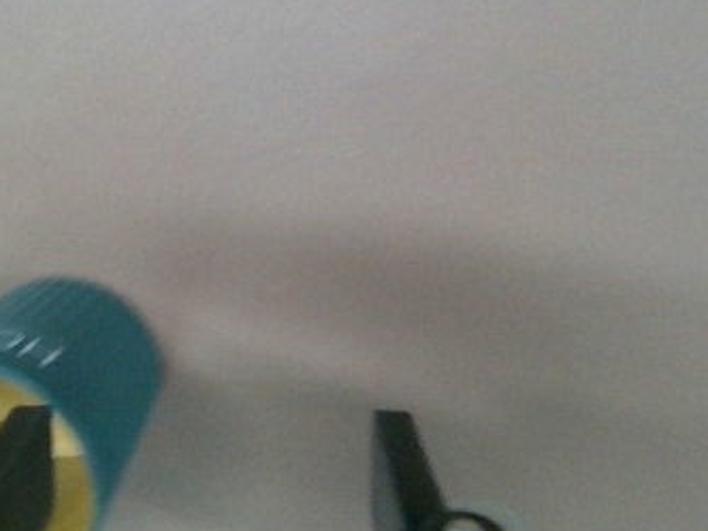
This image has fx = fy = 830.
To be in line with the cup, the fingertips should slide 5.6 centimeters left.
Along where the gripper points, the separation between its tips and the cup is 9.9 centimeters.
